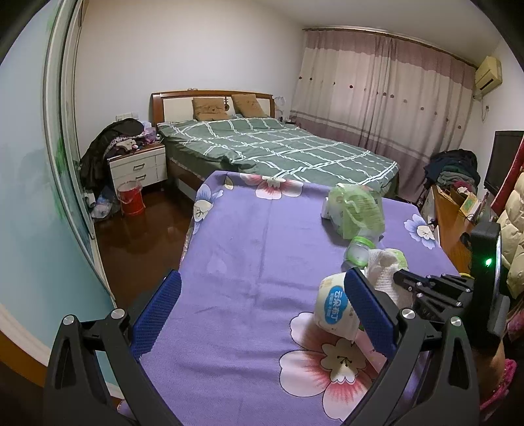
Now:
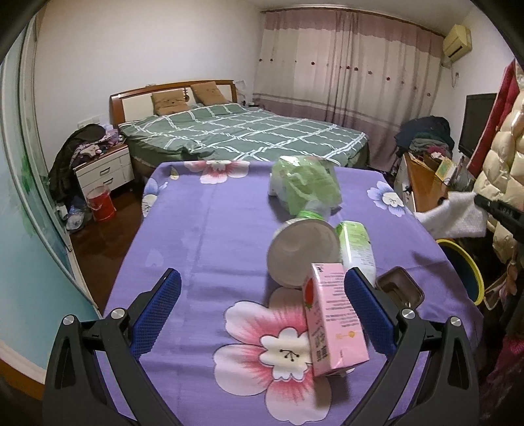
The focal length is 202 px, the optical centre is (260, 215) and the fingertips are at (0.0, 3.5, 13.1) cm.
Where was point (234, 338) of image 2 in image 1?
[299, 345]
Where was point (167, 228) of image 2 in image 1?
[227, 237]
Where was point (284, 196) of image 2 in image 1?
[339, 221]
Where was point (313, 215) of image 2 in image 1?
[366, 241]
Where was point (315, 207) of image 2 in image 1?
[366, 234]
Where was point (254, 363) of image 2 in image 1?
[315, 367]
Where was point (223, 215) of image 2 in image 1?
[282, 231]
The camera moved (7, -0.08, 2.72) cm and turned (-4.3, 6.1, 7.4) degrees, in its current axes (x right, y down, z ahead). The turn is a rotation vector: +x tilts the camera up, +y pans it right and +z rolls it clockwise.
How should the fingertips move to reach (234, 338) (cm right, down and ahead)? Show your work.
Same point in image 1: (299, 345)
Lens distortion: too large to triangulate
Depth by eye ≈ 19.0 cm
Right of the camera ≈ -2.8 cm
Down from the camera ≈ 13.4 cm
From the fingertips = (right, down, depth) − fingertips = (-2.8, 13.4, 19.0) − (0.0, 3.5, 13.1) = (-2.8, 9.9, 5.9) cm
Would closing now pinch that exact spot? no
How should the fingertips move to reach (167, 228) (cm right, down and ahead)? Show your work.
Same point in image 1: (227, 237)
Lens distortion: too large to triangulate
Depth by eye ≈ 32.6 cm
Right of the camera ≈ -16.2 cm
Down from the camera ≈ 2.2 cm
From the fingertips = (right, down, depth) − fingertips = (-16.2, 2.2, 32.6) − (0.0, 3.5, 13.1) = (-16.2, -1.3, 19.5) cm
Would closing now pinch that exact spot? no
